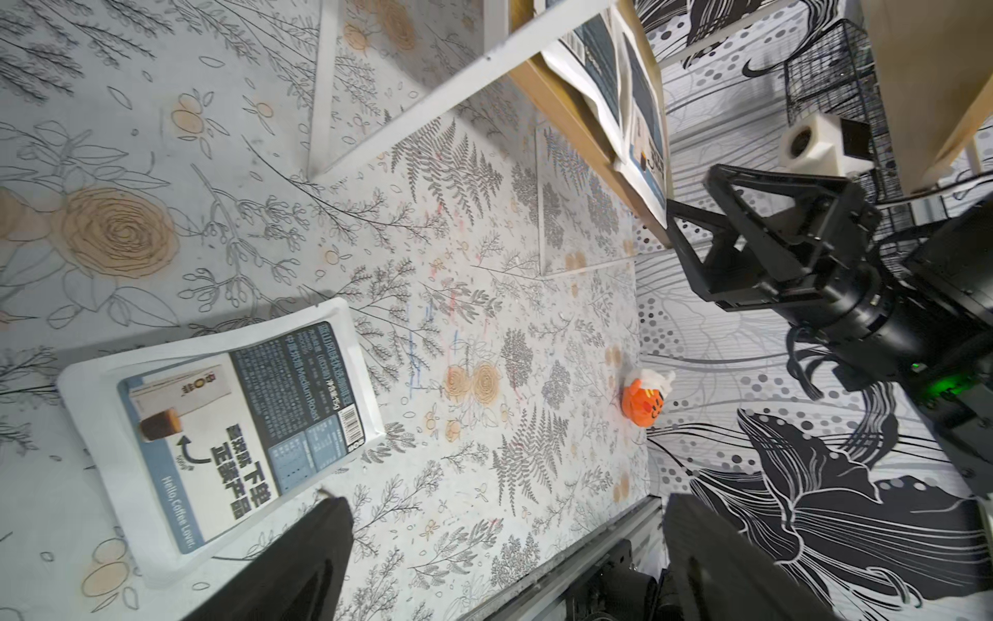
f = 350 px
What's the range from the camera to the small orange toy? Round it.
I'd estimate 59 centimeters.
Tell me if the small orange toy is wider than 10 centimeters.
no
